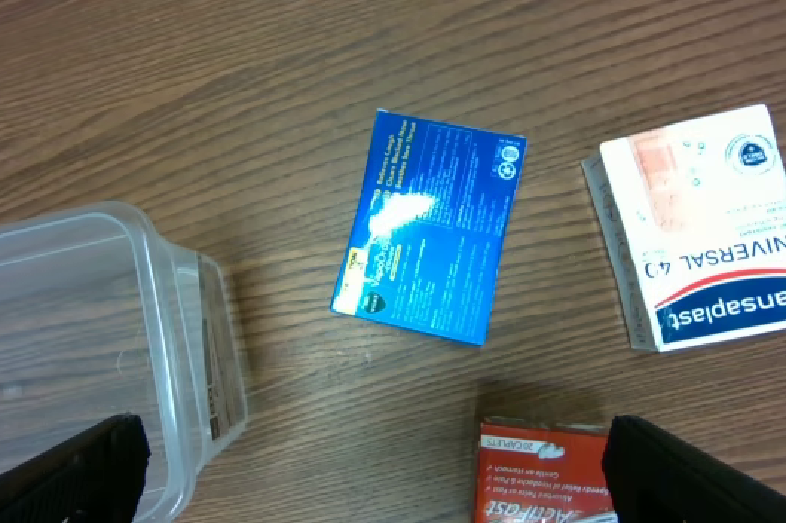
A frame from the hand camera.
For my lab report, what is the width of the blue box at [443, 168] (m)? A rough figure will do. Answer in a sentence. The true width of the blue box at [443, 168] is 0.08 m.
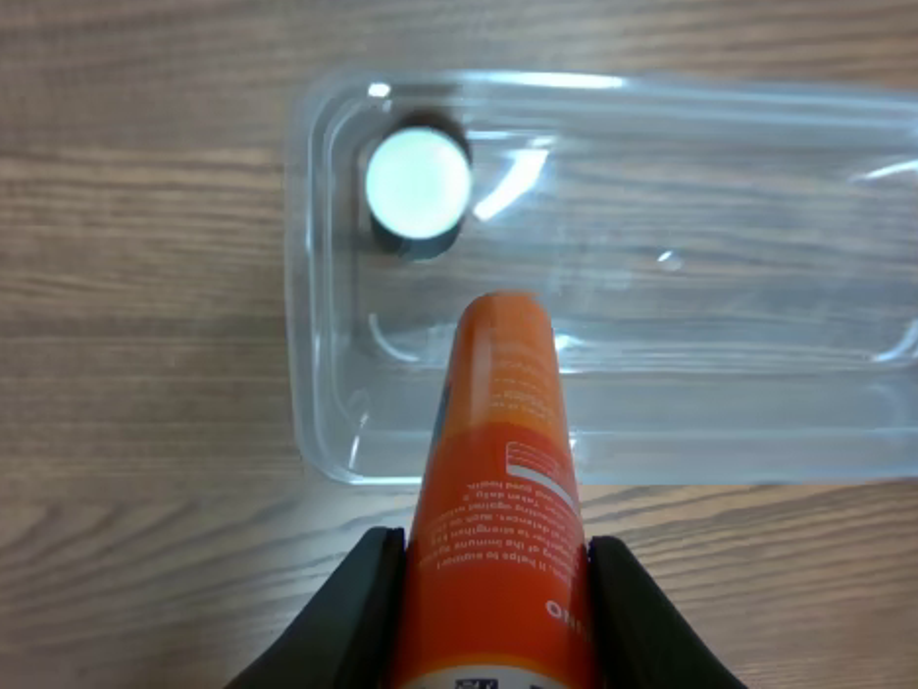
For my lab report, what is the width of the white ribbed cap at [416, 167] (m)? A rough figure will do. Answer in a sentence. The true width of the white ribbed cap at [416, 167] is 0.03 m.
